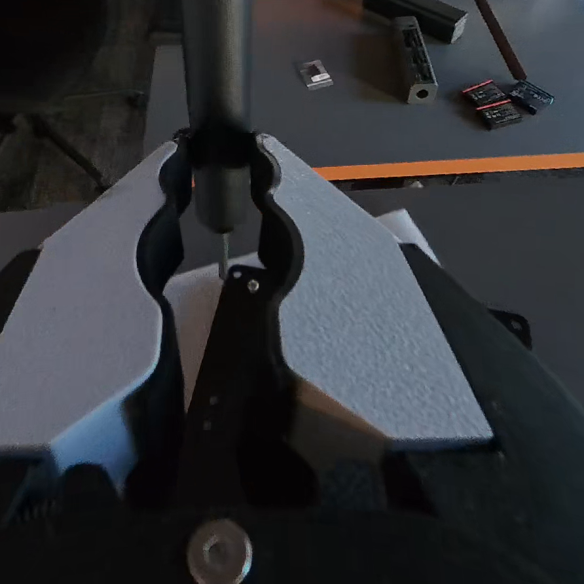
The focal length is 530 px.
- measured depth of the spot at (471,504): 6.6 centimeters
- distance camera to the spot at (382,284): 9.0 centimeters
- the spot at (522,359) depth estimate: 8.2 centimeters
- 3D dist the spot at (366,135) to the spot at (380,153): 3.9 centimeters
- depth of the spot at (366,135): 76.5 centimeters
- the spot at (466,302) vs the spot at (380,153) closest: the spot at (466,302)
